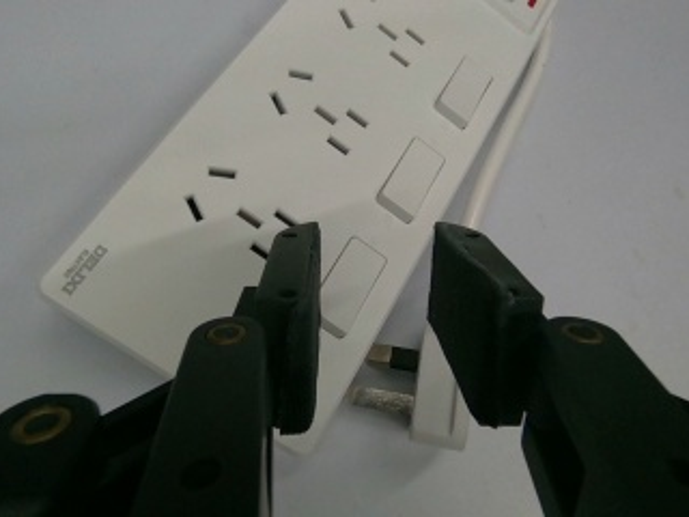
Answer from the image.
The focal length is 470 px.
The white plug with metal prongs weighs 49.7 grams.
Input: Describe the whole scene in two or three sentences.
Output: A white power strip with several sockets and rocker switches lies diagonally on a plain pale surface, with its white cord running along one side. A white plug with metal prongs lies near its lower end. Two dark gripper fingers reach in from the bottom of the view, with a gap between them.
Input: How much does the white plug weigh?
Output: The white plug weighs 49.7 grams.
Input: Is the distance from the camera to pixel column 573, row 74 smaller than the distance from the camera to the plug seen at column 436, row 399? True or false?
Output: False.
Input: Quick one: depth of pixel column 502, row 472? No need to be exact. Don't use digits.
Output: Seventeen centimetres.
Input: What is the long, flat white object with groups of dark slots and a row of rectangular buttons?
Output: A power strip
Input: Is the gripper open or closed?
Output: The gripper is open.
